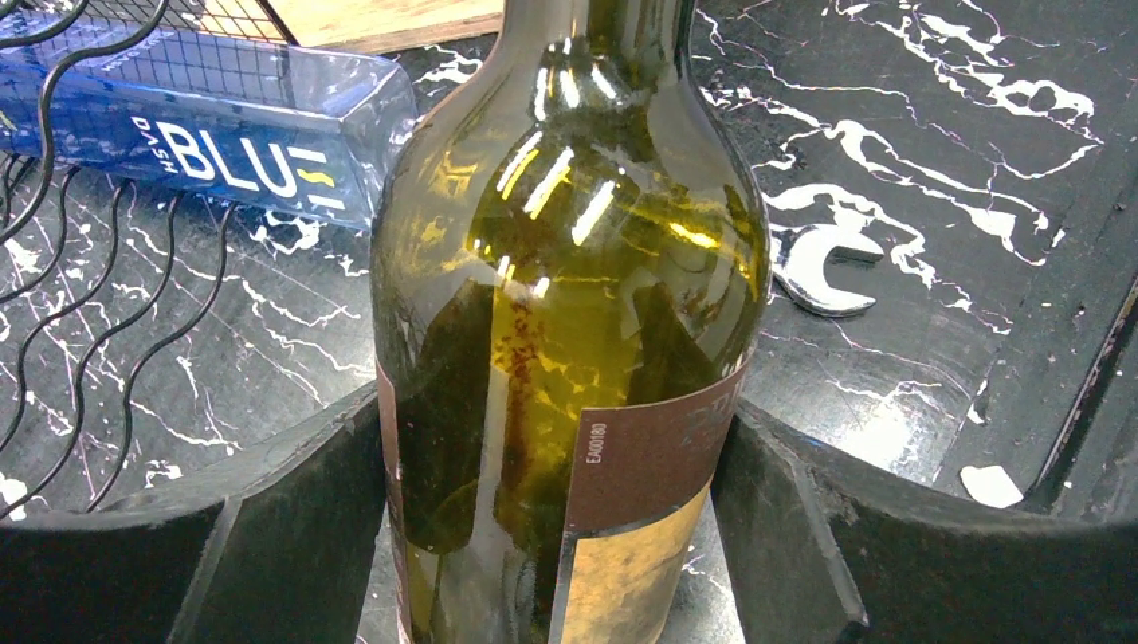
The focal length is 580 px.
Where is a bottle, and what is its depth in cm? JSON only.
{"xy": [571, 262], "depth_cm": 8.0}
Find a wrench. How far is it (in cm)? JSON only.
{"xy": [804, 244], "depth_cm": 26.9}
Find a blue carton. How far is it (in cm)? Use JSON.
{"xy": [262, 124], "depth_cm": 24.0}
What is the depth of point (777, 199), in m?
0.284
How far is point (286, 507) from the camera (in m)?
0.089
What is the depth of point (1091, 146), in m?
0.272
